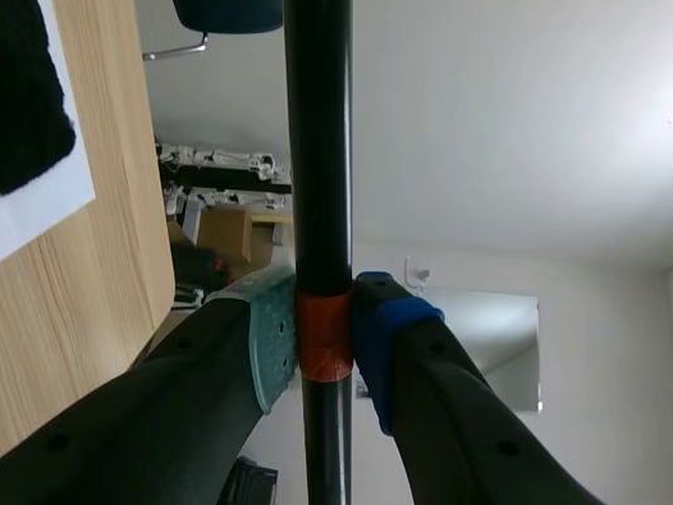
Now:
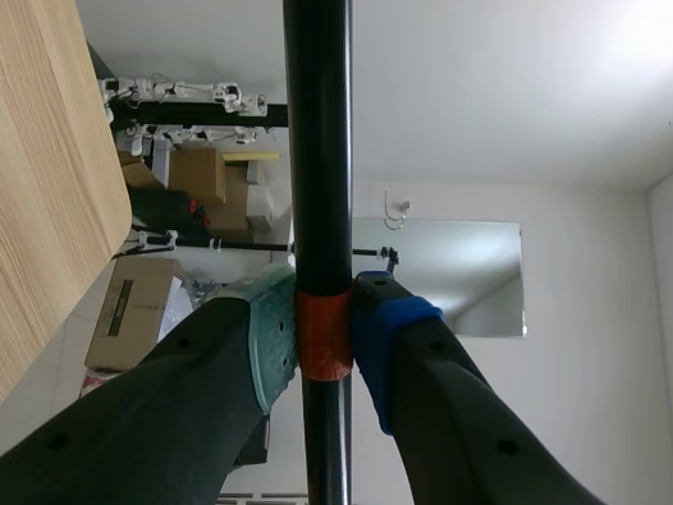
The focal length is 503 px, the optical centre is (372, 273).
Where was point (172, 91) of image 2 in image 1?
[210, 158]
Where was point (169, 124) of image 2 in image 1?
[204, 187]
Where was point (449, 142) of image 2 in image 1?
[470, 216]
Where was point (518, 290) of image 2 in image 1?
[534, 362]
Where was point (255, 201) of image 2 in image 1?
[278, 261]
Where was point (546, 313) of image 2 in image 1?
[562, 390]
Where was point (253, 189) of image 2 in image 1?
[278, 250]
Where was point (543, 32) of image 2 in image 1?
[564, 121]
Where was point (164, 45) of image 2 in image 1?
[207, 116]
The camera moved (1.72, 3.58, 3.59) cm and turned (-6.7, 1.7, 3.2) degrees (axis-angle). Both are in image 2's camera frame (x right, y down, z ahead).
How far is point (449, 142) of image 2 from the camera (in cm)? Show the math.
Match in image 1: (470, 216)
Lens distortion: small
With the camera's turn undone = (470, 216) rotated by (6.7, -1.7, -3.2) degrees = (451, 151)
Disparity in y = 151 − 142 = 9 px, too small to triangulate
Depth ≈ 246.0 cm
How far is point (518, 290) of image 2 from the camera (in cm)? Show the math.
Match in image 1: (534, 362)
Lens distortion: small
With the camera's turn undone = (534, 362) rotated by (6.7, -1.7, -3.2) degrees = (519, 293)
Disparity in y = 293 − 290 = 3 px, too small to triangulate
Depth ≈ 284.4 cm
